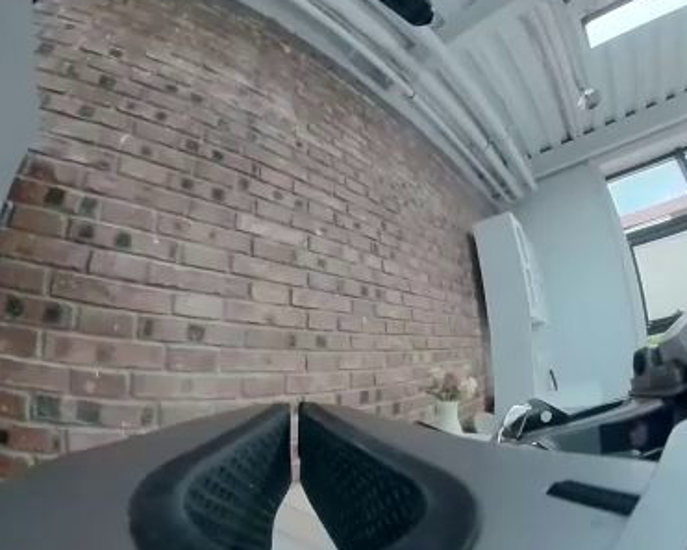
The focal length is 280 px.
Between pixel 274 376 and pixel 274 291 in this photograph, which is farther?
pixel 274 291

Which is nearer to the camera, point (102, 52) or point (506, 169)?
point (102, 52)

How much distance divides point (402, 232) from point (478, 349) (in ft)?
3.43

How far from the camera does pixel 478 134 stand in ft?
6.87

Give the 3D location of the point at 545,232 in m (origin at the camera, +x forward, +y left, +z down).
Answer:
(2.984, -2.356, -0.475)

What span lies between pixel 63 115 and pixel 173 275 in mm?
493

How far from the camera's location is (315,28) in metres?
1.25

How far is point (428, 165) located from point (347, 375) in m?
1.64

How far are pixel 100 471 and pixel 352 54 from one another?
2.03 metres

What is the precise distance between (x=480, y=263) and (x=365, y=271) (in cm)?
131.3

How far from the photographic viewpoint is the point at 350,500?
72 millimetres

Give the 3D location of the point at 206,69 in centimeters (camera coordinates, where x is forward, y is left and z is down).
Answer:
(74.2, 43.9, -70.4)

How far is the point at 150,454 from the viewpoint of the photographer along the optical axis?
56 mm

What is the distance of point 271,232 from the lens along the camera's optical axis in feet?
2.60

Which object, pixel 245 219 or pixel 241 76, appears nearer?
pixel 245 219

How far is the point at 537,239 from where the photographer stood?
3028 millimetres

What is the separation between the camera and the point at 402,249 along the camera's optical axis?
1.34 metres

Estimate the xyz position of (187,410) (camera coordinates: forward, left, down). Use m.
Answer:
(0.514, 0.328, 0.300)

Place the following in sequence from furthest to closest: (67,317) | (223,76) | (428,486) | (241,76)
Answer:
1. (241,76)
2. (223,76)
3. (67,317)
4. (428,486)

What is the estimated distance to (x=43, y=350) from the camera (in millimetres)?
334

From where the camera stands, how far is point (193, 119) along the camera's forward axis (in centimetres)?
67.4

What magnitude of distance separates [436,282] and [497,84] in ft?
6.58

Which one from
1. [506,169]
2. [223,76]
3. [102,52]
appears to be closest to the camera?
[102,52]
